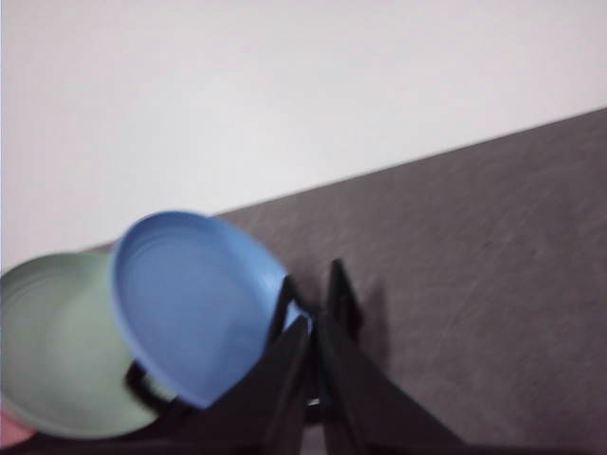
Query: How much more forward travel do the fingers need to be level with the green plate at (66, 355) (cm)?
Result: 22.3 cm
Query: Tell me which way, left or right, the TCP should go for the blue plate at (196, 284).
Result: Left
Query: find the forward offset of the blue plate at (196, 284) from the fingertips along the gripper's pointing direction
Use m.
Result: 0.238 m
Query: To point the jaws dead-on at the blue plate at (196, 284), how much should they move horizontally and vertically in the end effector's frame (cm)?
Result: Left: 10.4 cm, down: 11.8 cm
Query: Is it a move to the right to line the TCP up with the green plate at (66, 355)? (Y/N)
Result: N
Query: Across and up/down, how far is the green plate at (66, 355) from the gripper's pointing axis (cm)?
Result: Left: 22.6 cm, down: 18.3 cm
